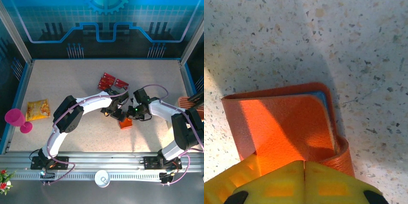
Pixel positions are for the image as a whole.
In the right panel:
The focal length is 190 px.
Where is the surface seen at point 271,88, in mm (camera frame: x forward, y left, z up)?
(111, 21, 8)

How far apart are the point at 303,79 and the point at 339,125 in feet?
0.102

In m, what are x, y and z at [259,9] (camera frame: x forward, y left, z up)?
(0.099, 0.025, 0.050)

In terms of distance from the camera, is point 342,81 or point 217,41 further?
point 217,41

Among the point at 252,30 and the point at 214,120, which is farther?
the point at 214,120

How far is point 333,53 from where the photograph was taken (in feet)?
0.296

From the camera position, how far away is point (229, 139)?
0.141 meters

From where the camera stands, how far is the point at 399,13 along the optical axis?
75mm

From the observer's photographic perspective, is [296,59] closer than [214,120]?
Yes

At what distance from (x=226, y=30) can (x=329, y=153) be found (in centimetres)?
9.4

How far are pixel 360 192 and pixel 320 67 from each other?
5.9cm

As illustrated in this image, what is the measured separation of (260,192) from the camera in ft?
0.207

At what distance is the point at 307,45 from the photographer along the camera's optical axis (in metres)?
0.094

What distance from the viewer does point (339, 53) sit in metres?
0.089

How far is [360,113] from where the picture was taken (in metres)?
0.094

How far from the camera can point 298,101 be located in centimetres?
9.2

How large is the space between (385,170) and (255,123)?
0.247 ft
